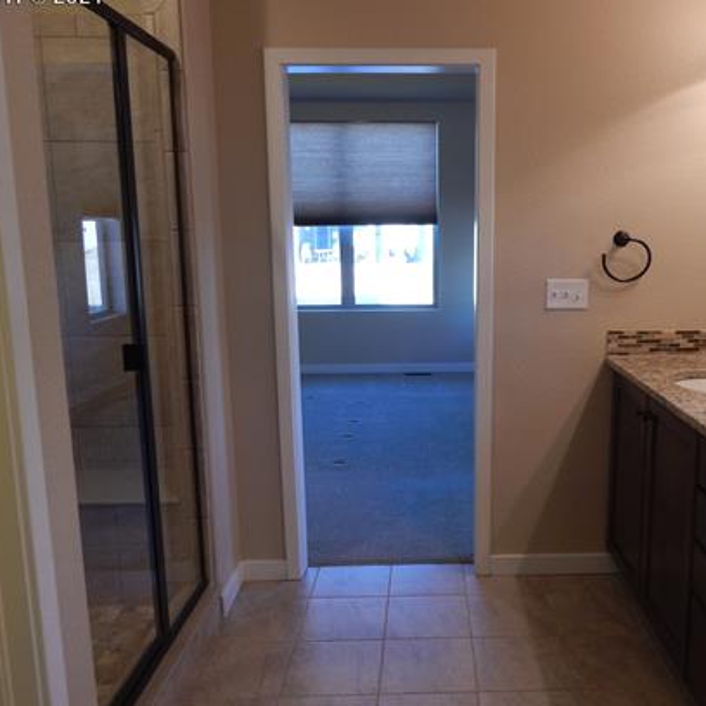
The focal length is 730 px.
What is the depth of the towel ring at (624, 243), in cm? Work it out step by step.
Opposite edges: (640, 238), (614, 283)
Physical span ≈ 19.9 cm
Span in the image = sqrt((640 - 614)^2 + (283 - 238)^2) = 52 px
Depth = focal length * physical span / span in the image = 730 * 19.9 / 52 = 279.4 cm
